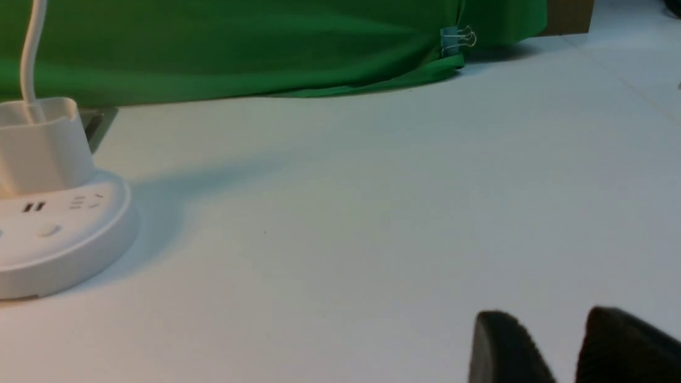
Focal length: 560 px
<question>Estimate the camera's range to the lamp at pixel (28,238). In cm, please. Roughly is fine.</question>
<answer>38 centimetres</answer>
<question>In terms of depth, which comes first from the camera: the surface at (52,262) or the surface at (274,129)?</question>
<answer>the surface at (52,262)</answer>
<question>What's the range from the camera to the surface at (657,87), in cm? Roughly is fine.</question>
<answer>61 centimetres</answer>
